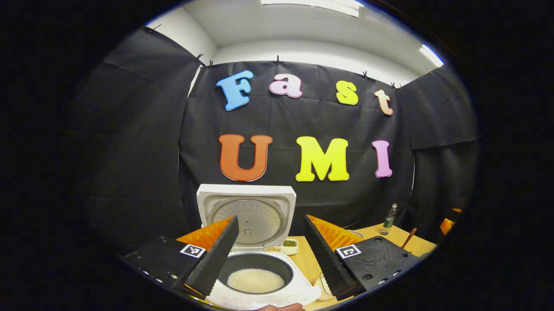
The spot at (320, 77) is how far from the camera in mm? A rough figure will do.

819 millimeters.

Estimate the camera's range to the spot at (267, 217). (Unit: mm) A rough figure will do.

299 millimeters.

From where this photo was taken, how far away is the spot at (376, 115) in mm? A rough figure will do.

795 millimeters.

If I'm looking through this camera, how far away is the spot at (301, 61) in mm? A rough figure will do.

827 millimeters.

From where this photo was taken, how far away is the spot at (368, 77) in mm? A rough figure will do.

833 millimeters.

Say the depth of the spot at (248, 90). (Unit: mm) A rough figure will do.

799 millimeters.

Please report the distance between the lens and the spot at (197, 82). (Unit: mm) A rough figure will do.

751 millimeters.

